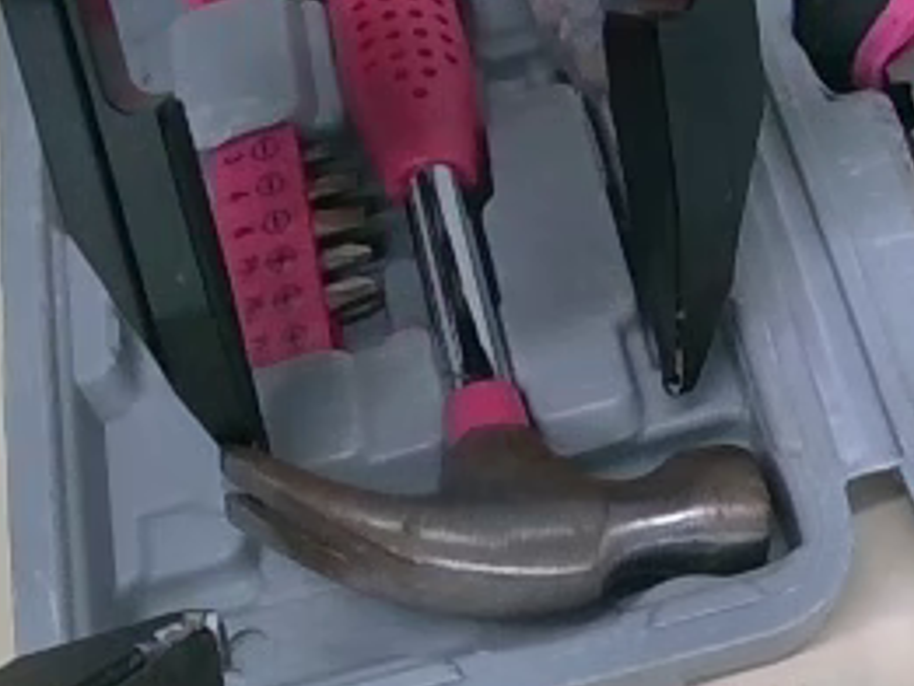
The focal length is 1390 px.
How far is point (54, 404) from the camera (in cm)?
21.6
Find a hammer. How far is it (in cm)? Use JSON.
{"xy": [520, 533], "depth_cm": 19.3}
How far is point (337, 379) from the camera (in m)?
0.208
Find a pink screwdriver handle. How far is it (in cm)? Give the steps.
Location: (393, 15)
Opposite edges: (334, 54), (464, 28)
Size in pixels = sqrt((464 - 334)^2 + (54 - 28)^2) = 133 px
Actual size ≈ 2.3 cm
Depth = focal length * actual size / size in pixels = 1390 * 2.3 / 133 = 24.0 cm
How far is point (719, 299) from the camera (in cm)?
18.5
